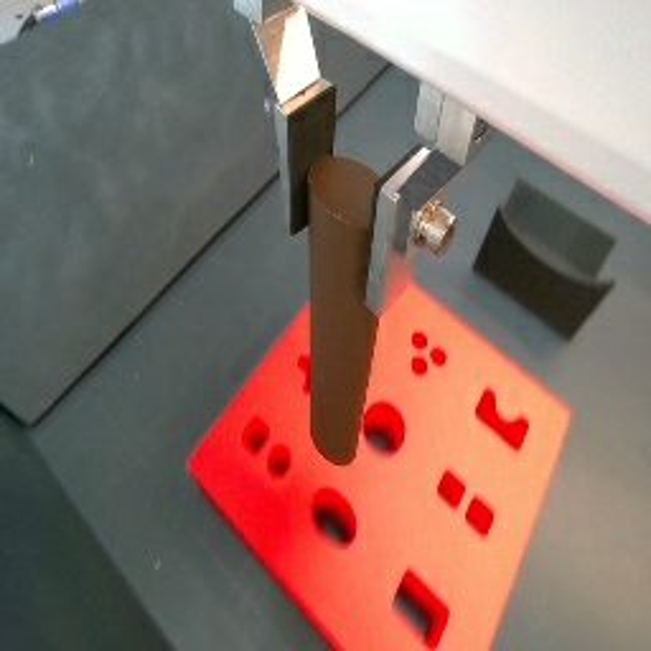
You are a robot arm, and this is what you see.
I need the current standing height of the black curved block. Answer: 6.2 centimetres
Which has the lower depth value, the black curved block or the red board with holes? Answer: the red board with holes
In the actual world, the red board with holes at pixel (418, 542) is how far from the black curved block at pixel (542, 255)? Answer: 32.4 centimetres
